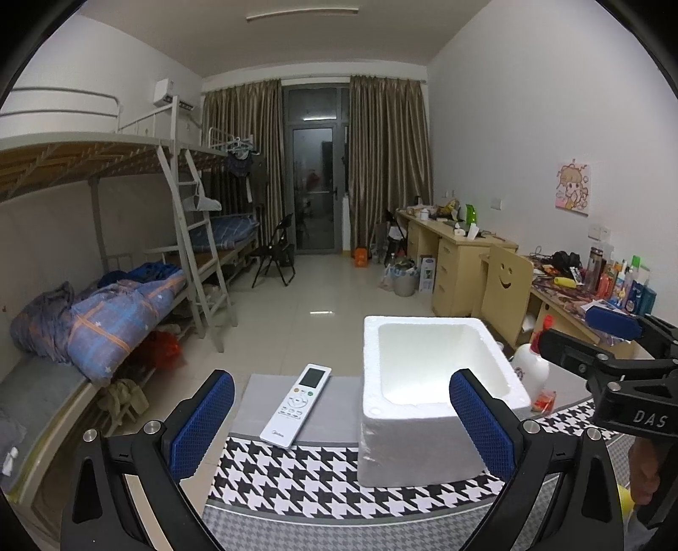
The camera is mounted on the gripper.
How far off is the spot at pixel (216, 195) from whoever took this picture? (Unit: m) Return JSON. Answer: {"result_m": 3.34}
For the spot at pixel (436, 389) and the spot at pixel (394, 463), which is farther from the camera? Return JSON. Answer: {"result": "spot at pixel (436, 389)"}
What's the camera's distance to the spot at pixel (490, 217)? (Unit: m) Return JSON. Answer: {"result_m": 2.03}
